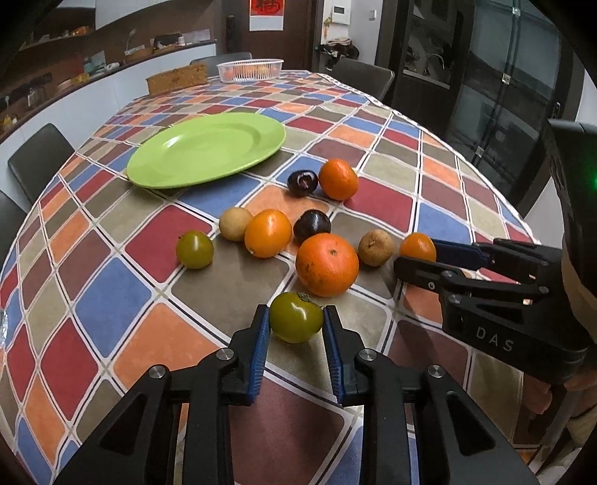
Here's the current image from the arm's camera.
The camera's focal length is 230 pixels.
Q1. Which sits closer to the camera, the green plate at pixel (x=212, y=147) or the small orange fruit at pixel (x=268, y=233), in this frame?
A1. The small orange fruit.

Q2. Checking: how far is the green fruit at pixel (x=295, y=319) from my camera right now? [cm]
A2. 11.0 centimeters.

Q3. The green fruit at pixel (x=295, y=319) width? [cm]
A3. 2.7 centimeters.

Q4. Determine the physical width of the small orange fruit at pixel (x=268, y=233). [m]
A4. 0.036 meters.

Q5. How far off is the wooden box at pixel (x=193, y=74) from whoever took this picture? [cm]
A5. 63.5 centimeters.

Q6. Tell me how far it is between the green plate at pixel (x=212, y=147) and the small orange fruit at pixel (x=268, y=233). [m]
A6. 0.204 meters.

